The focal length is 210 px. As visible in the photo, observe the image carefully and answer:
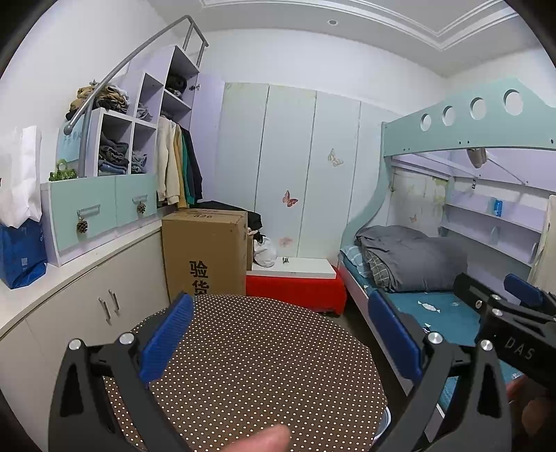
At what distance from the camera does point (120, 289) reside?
0.695 metres

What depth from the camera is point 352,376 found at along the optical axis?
346mm

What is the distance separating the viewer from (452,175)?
1.638 m

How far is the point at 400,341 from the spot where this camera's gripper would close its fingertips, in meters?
0.079

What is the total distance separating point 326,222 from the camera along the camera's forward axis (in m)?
1.804

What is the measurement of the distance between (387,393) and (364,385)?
939mm

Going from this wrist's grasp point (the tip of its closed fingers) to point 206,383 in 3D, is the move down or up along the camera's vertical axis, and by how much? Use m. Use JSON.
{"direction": "down", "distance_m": 0.248}

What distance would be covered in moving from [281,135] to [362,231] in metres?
1.050

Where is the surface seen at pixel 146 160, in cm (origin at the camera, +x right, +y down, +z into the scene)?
(-80.8, -43.0, 105.6)

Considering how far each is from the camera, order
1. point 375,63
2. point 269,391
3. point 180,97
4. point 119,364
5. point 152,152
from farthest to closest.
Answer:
point 375,63
point 180,97
point 152,152
point 269,391
point 119,364

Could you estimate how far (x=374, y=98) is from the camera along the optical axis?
1542mm

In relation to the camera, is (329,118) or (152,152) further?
(329,118)

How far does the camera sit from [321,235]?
6.012 ft

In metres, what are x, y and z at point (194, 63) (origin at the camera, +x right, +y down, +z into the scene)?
(-0.674, -1.326, 1.192)

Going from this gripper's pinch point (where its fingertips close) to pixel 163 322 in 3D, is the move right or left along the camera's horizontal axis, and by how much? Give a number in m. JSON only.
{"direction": "left", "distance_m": 0.053}

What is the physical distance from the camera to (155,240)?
101.3 cm

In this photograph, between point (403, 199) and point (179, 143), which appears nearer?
point (179, 143)

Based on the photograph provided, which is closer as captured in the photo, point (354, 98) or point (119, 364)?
point (119, 364)

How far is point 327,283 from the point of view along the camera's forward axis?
5.071 feet

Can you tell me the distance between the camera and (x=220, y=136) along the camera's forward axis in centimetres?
159.0

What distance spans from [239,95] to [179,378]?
1873mm

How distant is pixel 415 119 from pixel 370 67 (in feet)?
2.887

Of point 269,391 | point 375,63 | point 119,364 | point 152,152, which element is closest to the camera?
point 119,364

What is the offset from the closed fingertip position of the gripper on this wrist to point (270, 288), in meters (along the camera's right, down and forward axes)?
(-0.066, 0.386, 1.405)

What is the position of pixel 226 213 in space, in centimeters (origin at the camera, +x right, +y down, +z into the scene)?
(-32.6, -10.9, 126.4)

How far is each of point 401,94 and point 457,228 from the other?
1.428m

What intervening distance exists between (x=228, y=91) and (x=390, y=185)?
5.396 feet
